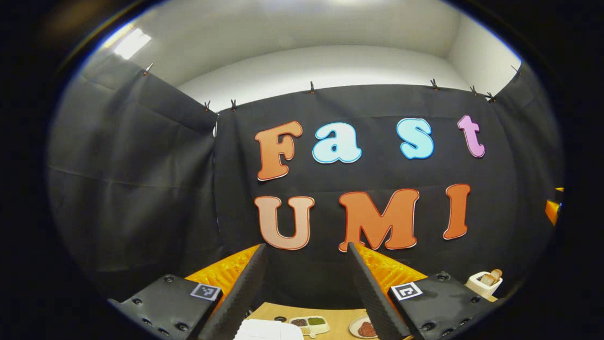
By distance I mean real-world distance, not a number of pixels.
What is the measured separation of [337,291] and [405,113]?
108.4cm

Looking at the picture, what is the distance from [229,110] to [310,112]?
1.951 ft

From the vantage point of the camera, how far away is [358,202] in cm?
70.0

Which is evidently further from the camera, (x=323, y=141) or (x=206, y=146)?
(x=206, y=146)

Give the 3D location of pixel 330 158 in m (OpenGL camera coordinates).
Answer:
(0.132, 0.063, -0.796)

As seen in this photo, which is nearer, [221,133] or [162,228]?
[162,228]

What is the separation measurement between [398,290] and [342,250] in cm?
69.7

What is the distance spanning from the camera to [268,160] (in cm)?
88.9

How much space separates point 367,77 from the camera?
141.0 cm

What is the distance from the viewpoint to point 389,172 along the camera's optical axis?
2.304ft

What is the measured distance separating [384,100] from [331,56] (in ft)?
4.250

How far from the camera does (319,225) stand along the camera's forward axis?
728 mm

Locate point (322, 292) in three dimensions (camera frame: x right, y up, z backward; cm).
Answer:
(9.8, -67.7, -64.4)

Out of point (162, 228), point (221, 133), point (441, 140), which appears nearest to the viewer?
point (162, 228)

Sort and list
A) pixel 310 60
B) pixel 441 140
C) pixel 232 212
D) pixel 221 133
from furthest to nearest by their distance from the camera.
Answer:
pixel 310 60 > pixel 221 133 > pixel 232 212 > pixel 441 140

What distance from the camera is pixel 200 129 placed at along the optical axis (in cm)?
93.0

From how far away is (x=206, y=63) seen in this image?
5.657ft

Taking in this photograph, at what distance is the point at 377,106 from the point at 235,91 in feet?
5.140

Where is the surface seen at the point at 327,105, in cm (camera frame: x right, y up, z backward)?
(14.0, 40.8, -88.9)

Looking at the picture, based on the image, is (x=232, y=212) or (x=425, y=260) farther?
(x=232, y=212)

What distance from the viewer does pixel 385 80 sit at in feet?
4.464

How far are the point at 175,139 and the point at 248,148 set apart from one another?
428 millimetres

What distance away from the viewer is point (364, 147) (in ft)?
2.506
